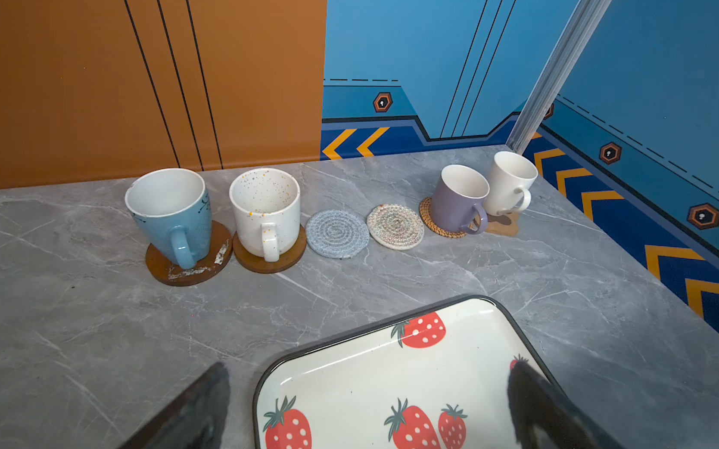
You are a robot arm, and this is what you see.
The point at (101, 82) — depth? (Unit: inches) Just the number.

17.4

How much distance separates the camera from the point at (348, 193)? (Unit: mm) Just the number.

577

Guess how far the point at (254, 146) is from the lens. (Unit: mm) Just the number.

593

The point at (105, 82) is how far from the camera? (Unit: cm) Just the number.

44.3

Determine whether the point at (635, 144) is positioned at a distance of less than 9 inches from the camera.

no

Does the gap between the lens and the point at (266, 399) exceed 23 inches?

no

